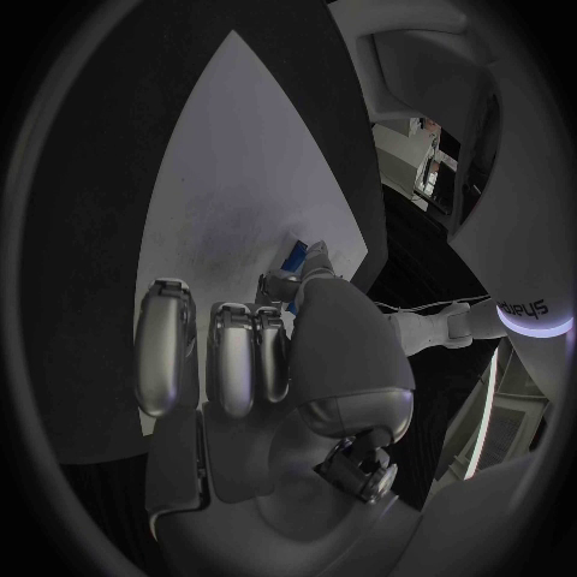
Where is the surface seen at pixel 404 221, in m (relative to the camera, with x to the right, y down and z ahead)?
(1.035, -0.457, 1.127)

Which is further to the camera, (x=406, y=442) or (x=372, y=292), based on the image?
(x=372, y=292)

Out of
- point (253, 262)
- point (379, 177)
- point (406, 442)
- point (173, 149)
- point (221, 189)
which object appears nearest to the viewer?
point (173, 149)

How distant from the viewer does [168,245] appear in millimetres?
86

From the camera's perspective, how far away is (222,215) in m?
0.101

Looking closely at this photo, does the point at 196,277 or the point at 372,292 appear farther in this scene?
the point at 372,292

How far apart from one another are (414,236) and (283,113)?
1.505 metres

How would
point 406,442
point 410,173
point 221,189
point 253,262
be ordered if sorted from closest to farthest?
point 221,189 < point 253,262 < point 406,442 < point 410,173

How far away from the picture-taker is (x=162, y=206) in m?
0.072

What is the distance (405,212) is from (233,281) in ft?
5.123

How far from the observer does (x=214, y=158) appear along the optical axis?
78mm

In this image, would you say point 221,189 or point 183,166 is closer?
point 183,166

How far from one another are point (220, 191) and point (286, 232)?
73 millimetres

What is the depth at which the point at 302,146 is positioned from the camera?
0.110 m

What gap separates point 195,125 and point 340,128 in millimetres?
130

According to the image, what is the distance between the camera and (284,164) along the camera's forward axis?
10.9 centimetres

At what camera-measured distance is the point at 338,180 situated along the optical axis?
0.522 ft

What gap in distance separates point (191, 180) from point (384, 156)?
1.548 meters

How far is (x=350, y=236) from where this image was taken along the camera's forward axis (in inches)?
9.61

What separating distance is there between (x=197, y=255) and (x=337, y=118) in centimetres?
15.3

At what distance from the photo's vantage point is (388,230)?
1.190 m

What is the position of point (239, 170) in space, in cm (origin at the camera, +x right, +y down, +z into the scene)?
(-2.9, -6.1, 9.2)

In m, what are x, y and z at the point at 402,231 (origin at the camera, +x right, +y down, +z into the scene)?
(1.007, -0.387, 1.140)
